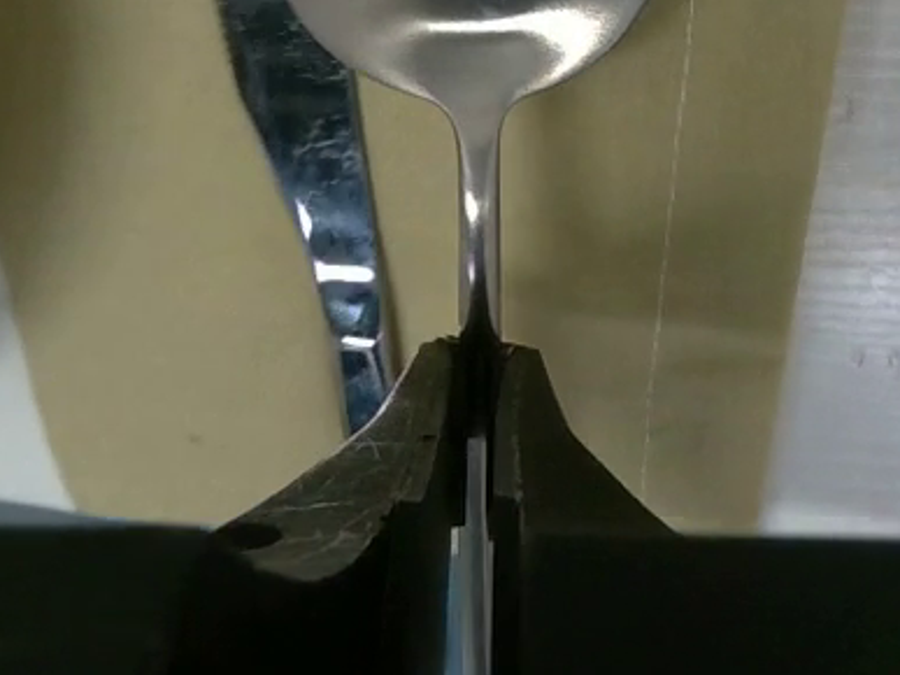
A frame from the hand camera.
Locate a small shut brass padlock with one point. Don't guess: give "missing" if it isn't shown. missing
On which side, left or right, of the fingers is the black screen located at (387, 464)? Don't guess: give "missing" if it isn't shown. missing
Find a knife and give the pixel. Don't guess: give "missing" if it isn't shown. (277, 117)
